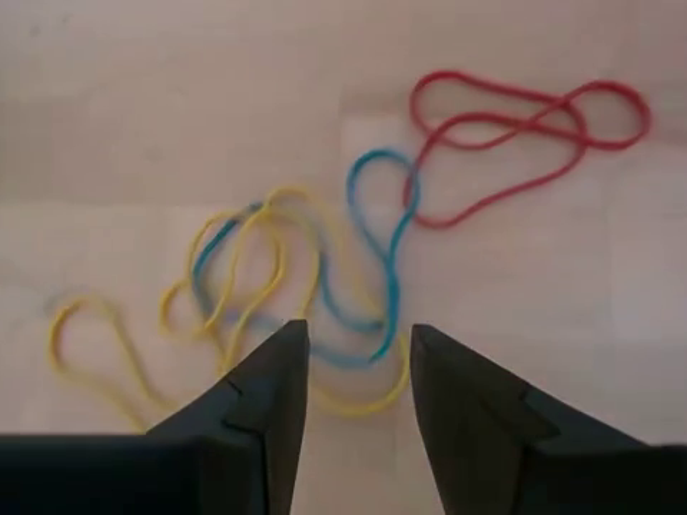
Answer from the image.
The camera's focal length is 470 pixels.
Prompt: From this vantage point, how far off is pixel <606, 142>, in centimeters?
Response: 16.6 cm.

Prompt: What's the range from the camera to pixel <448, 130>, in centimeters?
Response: 17.3 cm.

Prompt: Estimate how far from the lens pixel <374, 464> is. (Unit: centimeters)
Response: 15.5 cm.

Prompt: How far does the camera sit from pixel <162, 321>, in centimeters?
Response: 17.0 cm.

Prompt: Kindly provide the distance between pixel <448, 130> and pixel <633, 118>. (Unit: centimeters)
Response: 6.4 cm.

